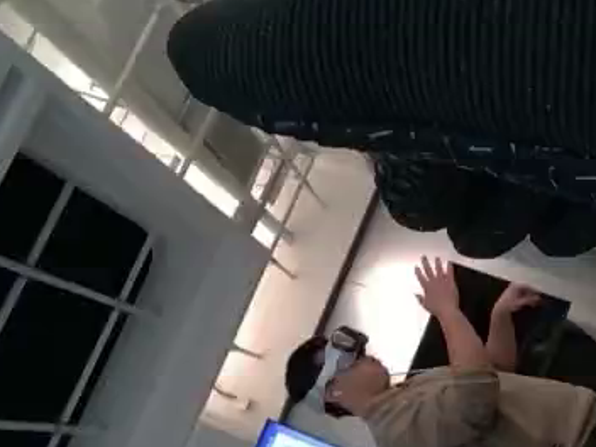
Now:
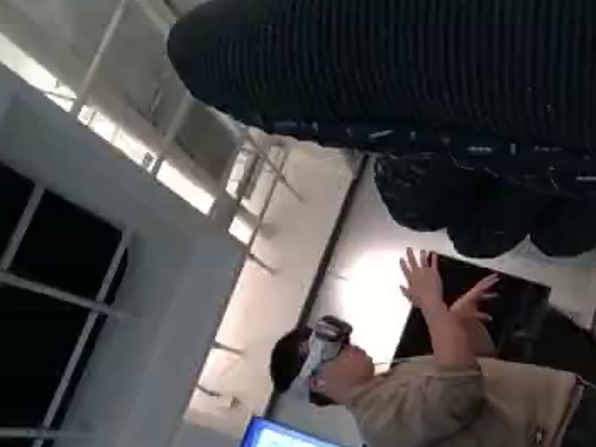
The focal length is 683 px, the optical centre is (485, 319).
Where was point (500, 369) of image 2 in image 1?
[518, 384]
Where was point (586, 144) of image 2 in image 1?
on the gripper
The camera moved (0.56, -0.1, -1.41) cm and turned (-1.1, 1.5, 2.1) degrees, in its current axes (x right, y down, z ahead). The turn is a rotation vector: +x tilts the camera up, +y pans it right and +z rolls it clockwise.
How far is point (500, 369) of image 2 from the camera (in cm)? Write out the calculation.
Match in image 1: (518, 384)
Lens distortion: small
With the camera's turn undone = (518, 384) rotated by (1.1, -1.5, -2.1) degrees = (502, 370)
Shift in x = 502 - 500 = 2 px, too small to triangulate
Estimated depth ≈ 150.9 cm
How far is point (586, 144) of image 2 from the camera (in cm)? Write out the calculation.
Match in image 1: it moves with the camera, so can't triangulate
Estimated depth ≈ 7.2 cm
